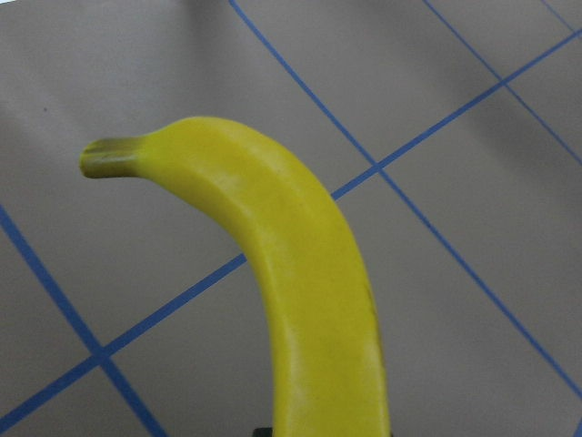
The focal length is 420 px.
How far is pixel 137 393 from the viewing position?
1.180 feet

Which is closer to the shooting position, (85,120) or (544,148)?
(85,120)

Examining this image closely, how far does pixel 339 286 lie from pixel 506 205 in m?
0.607

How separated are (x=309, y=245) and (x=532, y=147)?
0.741 metres

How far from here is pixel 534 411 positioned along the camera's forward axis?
48.8cm

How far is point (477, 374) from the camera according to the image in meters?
0.484

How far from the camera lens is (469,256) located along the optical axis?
55.7 centimetres

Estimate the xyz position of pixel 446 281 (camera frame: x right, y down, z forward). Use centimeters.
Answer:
(19.4, 7.6, 52.5)

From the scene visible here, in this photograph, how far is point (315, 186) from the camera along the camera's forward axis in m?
0.127

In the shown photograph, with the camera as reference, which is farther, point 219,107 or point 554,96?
point 554,96

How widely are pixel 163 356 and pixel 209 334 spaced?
4.5 centimetres

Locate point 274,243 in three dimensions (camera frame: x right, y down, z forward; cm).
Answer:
(-0.5, 0.6, 11.5)

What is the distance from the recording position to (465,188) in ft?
2.009

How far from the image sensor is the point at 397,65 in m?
0.684

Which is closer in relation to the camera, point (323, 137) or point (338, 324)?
point (338, 324)

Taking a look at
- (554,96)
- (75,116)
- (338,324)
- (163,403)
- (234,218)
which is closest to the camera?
(338,324)

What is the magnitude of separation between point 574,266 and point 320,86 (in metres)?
0.455

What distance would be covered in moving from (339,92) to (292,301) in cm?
54.6

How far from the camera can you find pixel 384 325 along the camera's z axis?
46.9 centimetres

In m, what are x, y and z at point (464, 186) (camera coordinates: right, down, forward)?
(0.252, -0.049, 0.613)

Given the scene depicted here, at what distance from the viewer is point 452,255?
1.796 ft

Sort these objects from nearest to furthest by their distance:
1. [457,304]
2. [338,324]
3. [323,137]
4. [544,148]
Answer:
[338,324] → [457,304] → [323,137] → [544,148]

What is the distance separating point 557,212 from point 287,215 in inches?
27.11
